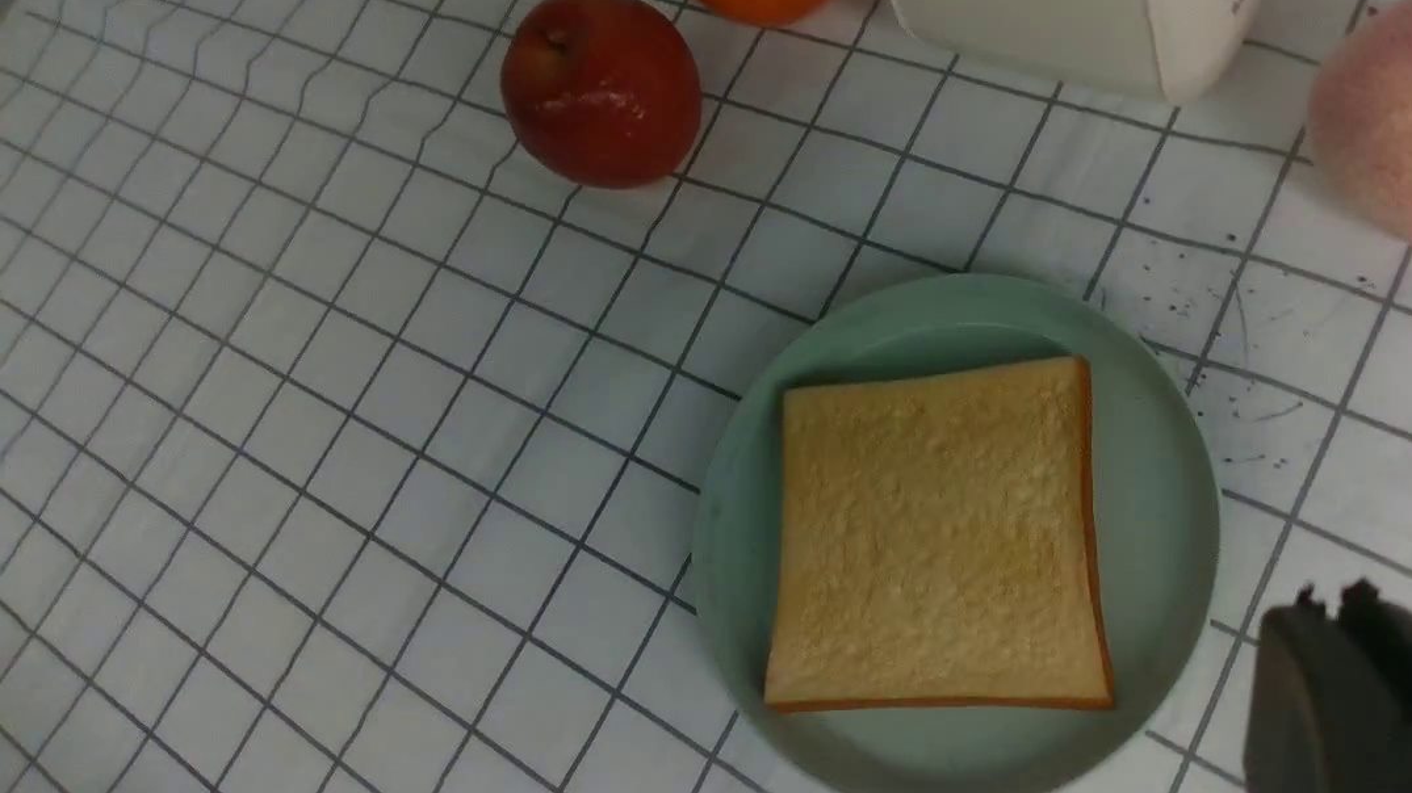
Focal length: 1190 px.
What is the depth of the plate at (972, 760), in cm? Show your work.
Physical size ≈ 18.9 cm
Opposite edges: (820, 782), (1091, 309)
Apparent size = √((1091 − 820)² + (782 − 309)²) = 545 px
Distance = focal length × physical size ÷ apparent size = 1190 × 18.9 ÷ 545 = 41.3 cm
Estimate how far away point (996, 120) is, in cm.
49.3
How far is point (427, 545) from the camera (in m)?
0.529
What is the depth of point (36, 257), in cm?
72.0
